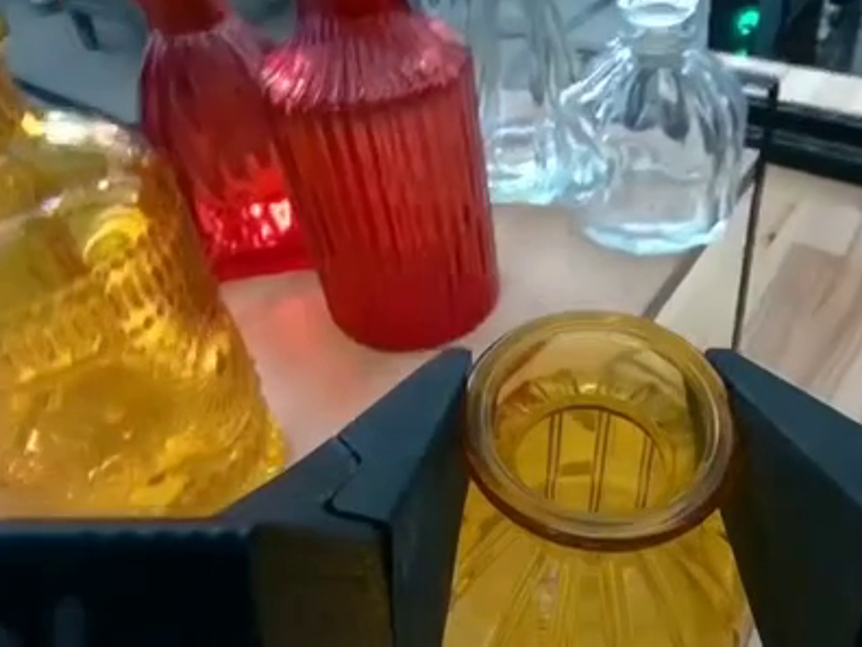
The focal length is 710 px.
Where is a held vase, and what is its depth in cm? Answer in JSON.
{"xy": [593, 473], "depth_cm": 9.7}
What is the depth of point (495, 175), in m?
0.29
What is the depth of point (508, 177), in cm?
29.4
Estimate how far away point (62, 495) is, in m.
0.15
